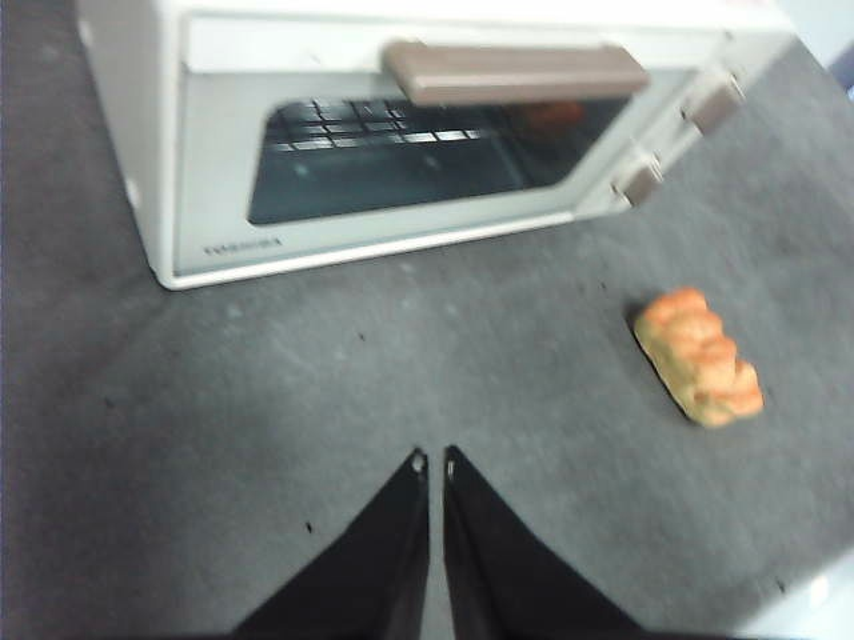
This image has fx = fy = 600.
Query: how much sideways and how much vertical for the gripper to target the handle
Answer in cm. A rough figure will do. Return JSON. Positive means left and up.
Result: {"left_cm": -3, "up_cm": 8}
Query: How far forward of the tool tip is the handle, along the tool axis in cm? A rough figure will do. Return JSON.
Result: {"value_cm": 16}
